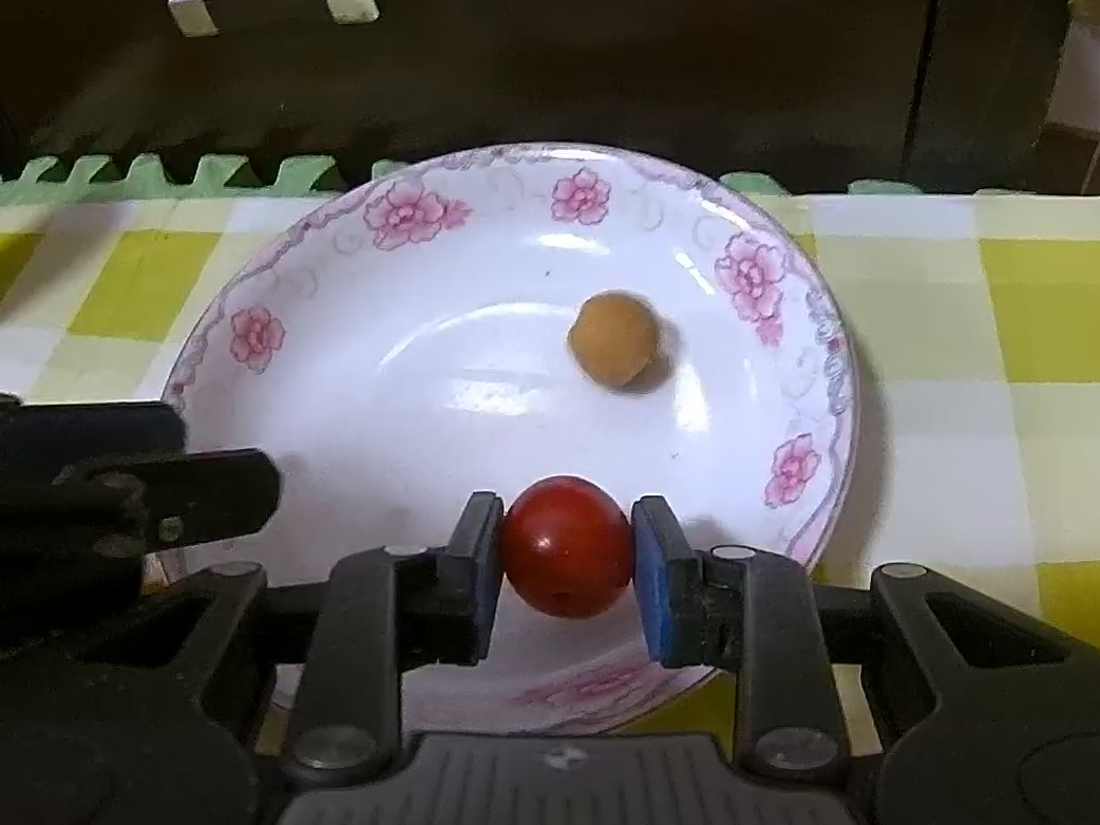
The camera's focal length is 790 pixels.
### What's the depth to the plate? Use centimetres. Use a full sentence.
From the viewpoint of this photo, the plate is 23.7cm away.

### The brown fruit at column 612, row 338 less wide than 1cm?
no

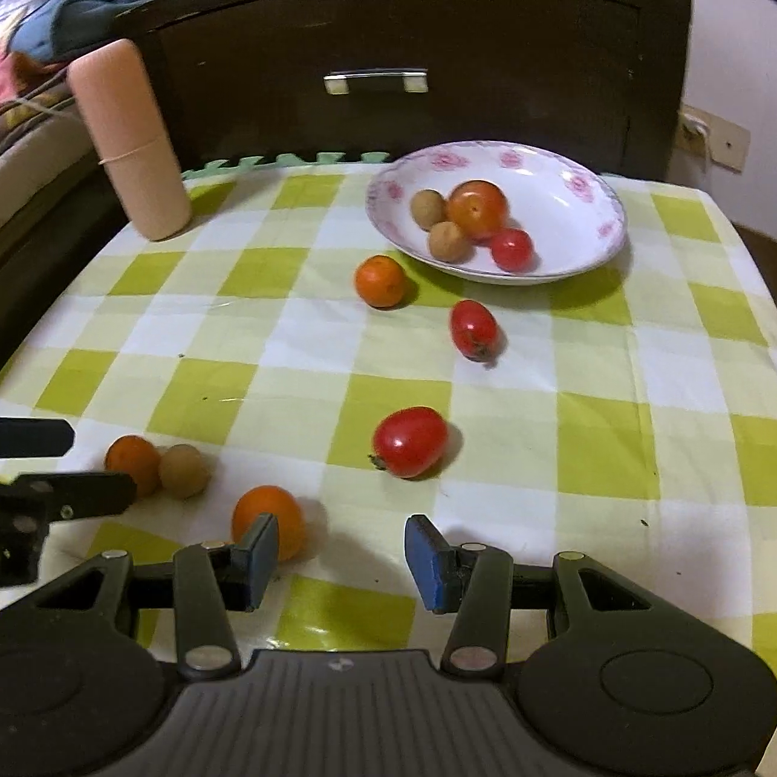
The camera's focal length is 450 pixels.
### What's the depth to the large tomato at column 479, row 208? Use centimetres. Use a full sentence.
From the viewpoint of this photo, the large tomato at column 479, row 208 is 25.4cm away.

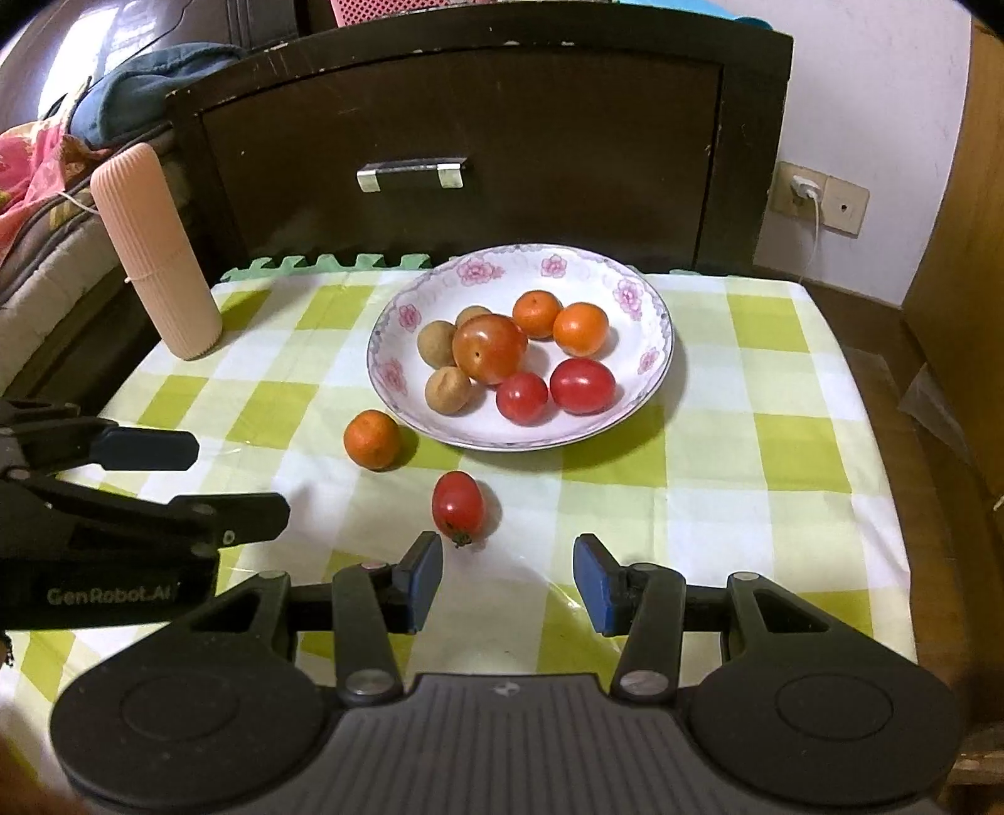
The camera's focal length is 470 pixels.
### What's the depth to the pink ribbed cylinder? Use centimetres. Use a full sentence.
From the viewpoint of this photo, the pink ribbed cylinder is 24.9cm away.

